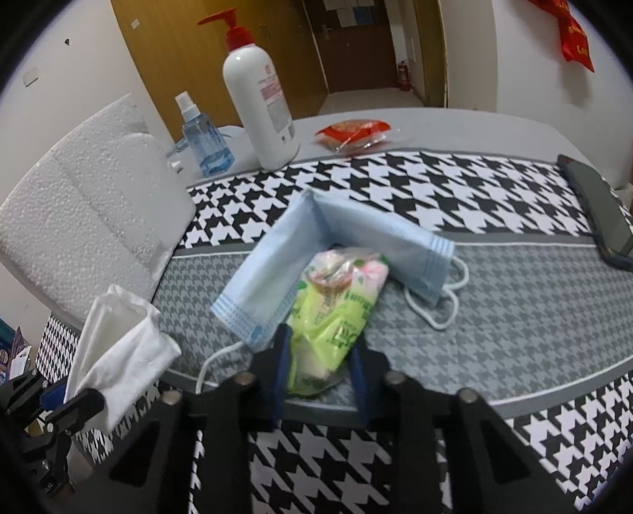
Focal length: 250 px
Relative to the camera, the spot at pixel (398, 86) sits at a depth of 109.4 inches.
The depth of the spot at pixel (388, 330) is 4.9 inches.
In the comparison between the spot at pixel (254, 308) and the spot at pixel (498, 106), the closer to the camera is the spot at pixel (254, 308).
